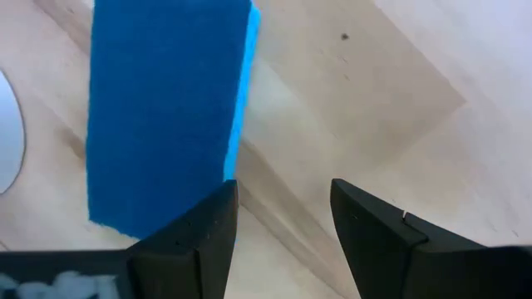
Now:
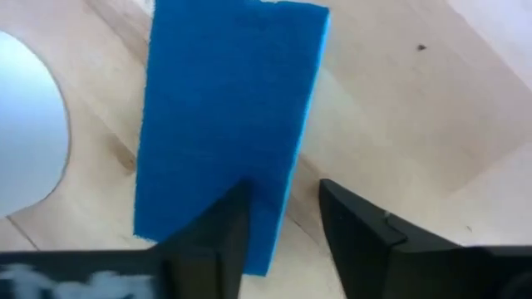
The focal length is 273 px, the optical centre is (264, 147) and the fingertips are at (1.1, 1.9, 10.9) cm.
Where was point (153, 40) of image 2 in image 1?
[95, 35]
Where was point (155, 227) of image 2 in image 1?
[109, 214]
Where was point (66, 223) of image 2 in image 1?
[28, 213]
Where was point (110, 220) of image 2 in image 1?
[68, 209]
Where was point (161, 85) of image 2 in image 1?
[104, 78]
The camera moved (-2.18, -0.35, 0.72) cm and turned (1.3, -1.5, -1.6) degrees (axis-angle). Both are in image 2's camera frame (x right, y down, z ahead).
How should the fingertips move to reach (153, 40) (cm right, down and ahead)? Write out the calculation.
In image 1: (95, 35)
Lens distortion: small
Corrected for the turn = (95, 35) rotated by (-1.3, 1.5, 1.6) degrees = (109, 39)
Shift in x = 109 - 153 = -44 px
Pixels from centre = 109 - 264 = -155 px
Depth = (focal length × move right - pixels from centre × move ahead) / shift = (273 × (-2.18) - (-155) × 0.72) / (-44) = (-595.14 - (-111.6)) / (-44) = -483.54 / (-44) = 11.0 cm
Right of the camera = (x - centre x) × depth / focal length = (153 - 264) × 11.0 / 273 = -4.5 cm
Down from the camera = (y - centre y) × depth / focal length = (40 - 147) × 11.0 / 273 = -4.3 cm
Offset = (right, down, depth) - fingertips = (-4.5, -4.3, 11.0) - (1.1, 1.9, 10.9) = (-5.6, -6.2, 0.1) cm
Is that point where the fingertips would close? no
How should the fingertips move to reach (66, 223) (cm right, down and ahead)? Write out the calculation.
In image 1: (28, 213)
Lens distortion: small
Corrected for the turn = (28, 213) rotated by (-1.3, 1.5, 1.6) degrees = (37, 212)
Shift in x = 37 - 66 = -29 px
Pixels from centre = 37 - 264 = -227 px
Depth = (focal length × move right - pixels from centre × move ahead) / shift = (273 × (-2.18) - (-227) × 0.72) / (-29) = (-595.14 - (-163.44)) / (-29) = -431.7 / (-29) = 14.9 cm
Right of the camera = (x - centre x) × depth / focal length = (66 - 264) × 14.9 / 273 = -10.8 cm
Down from the camera = (y - centre y) × depth / focal length = (223 - 147) × 14.9 / 273 = 4.1 cm
Offset = (right, down, depth) - fingertips = (-10.8, 4.1, 14.9) - (1.1, 1.9, 10.9) = (-11.9, 2.2, 4.0) cm
Is that point where the fingertips would close? no
